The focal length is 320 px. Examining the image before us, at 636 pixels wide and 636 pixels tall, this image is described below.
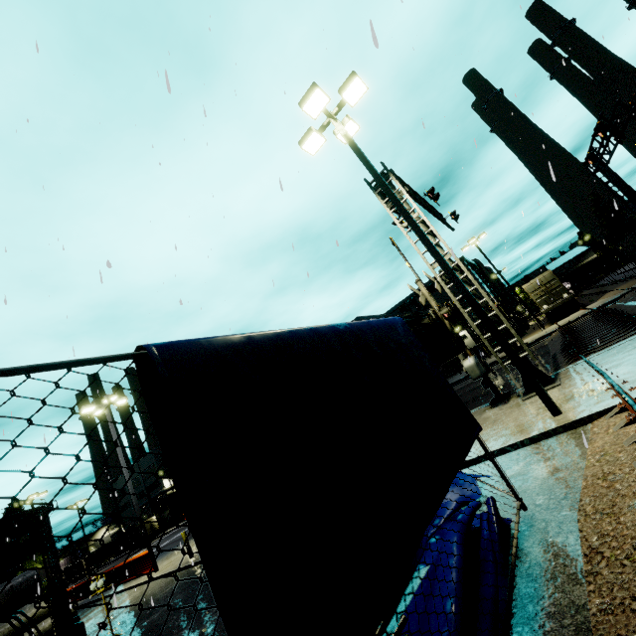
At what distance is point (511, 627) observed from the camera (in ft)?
9.41

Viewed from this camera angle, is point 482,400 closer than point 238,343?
No

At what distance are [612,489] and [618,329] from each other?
11852mm

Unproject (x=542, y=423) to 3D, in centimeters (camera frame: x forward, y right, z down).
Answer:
(675, 475, 225)

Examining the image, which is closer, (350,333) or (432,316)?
(350,333)

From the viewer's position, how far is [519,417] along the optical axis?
26.2 feet

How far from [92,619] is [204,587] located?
10.5m

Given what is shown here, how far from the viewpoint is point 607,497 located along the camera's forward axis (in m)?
3.69

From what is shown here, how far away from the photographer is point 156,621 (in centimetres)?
898

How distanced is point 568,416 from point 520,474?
1844 millimetres

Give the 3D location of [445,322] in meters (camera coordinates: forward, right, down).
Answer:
(11.89, 4.77, 0.17)

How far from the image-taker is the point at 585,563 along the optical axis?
3.04 metres

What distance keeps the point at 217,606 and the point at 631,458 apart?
520 cm

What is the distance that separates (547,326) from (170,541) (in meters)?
45.4

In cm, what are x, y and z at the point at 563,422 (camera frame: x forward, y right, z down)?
(616, 477, 203)

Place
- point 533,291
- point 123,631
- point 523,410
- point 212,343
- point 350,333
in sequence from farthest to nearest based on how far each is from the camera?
point 533,291 → point 123,631 → point 523,410 → point 350,333 → point 212,343

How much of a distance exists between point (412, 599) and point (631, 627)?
7.42 feet

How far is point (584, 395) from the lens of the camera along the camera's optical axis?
275 inches

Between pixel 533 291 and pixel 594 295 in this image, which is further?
pixel 594 295

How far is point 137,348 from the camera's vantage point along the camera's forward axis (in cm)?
185

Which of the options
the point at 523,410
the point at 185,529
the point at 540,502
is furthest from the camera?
the point at 185,529

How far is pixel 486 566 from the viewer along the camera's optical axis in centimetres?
343

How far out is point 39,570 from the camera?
4116 cm
